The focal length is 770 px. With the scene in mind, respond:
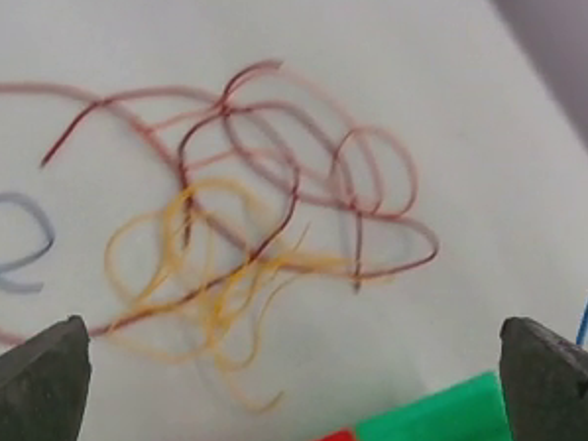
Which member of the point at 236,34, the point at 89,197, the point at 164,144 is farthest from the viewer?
the point at 236,34

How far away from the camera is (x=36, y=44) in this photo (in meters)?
0.582

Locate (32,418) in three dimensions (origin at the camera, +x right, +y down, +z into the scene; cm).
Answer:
(-4.1, 3.1, 11.9)

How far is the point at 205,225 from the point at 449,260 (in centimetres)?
21.9

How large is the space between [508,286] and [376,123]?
187 millimetres

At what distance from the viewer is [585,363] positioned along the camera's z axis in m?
0.117

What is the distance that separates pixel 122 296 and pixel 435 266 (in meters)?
0.269

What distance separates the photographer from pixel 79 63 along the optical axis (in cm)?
59.0

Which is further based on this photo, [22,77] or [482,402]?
[22,77]

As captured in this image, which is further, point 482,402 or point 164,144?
point 164,144

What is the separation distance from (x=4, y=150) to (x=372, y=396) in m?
0.306

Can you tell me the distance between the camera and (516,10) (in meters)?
0.969

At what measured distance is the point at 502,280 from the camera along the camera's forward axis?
2.186 feet

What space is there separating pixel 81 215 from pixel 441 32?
1.556 feet

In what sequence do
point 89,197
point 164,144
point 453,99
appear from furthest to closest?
point 453,99 → point 164,144 → point 89,197

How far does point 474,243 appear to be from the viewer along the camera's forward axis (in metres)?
0.677

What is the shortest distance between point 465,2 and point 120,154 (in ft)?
1.632

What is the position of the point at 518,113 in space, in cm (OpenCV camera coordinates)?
(23.6, -11.3, 81.1)

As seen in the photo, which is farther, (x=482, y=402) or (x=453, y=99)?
(x=453, y=99)

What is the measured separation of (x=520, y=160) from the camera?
2.528ft

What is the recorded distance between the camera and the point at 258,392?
50.8 centimetres

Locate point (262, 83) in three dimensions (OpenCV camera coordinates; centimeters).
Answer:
(-2.7, -11.7, 66.5)

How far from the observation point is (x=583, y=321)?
26.50 inches
